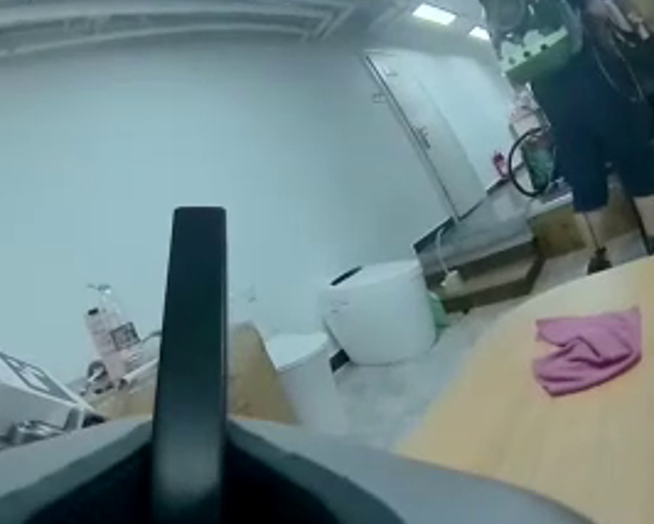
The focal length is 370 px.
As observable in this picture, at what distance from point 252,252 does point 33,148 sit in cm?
133.7

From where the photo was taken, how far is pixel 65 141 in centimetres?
152.6

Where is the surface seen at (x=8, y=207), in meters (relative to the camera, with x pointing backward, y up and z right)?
(-1.267, 0.244, -1.428)

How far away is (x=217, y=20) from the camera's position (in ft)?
7.66

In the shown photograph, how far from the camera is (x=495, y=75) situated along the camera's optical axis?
281.01 inches

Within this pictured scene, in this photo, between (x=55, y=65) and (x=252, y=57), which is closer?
(x=55, y=65)

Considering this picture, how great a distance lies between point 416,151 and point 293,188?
185.0cm

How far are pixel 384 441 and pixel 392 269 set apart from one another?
983 millimetres

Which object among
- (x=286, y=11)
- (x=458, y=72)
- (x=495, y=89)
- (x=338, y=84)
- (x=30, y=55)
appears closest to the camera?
(x=30, y=55)

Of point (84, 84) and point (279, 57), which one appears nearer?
point (84, 84)

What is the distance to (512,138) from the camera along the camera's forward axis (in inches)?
248.76

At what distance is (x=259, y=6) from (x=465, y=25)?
165.97 inches

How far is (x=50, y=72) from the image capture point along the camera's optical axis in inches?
60.83

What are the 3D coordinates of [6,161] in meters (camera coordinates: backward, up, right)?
(-1.293, 0.494, -1.500)

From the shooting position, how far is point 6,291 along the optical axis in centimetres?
119.7

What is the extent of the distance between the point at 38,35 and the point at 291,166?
1.85 metres

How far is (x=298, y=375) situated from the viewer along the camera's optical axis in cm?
137.7

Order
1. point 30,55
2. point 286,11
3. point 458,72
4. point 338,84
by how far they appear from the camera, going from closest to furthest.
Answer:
point 30,55 → point 286,11 → point 338,84 → point 458,72

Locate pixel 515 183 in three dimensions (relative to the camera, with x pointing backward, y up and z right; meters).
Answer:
(-3.247, 0.637, 1.632)

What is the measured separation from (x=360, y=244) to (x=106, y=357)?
2.00 m

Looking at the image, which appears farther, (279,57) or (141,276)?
(279,57)

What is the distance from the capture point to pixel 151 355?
106.9cm

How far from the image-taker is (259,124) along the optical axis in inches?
97.49
